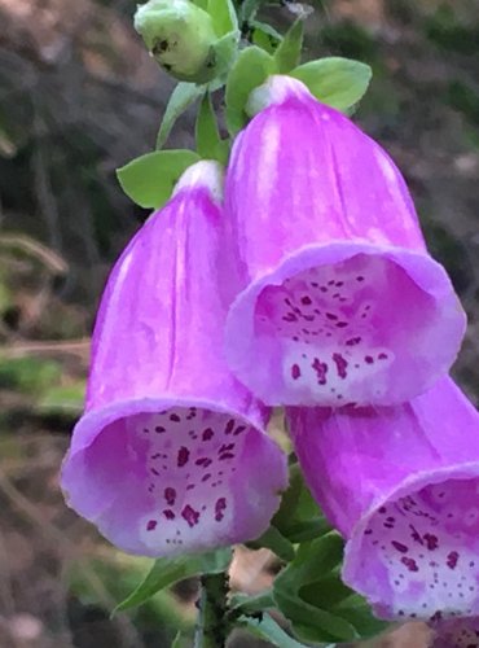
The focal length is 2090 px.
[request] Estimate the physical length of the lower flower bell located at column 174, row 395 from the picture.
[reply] It measures roughly 4.6 cm.
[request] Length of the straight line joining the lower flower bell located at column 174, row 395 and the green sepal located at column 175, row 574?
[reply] It comes to 4.0 cm.
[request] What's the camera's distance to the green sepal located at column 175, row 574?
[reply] 26.7 cm, roughly.
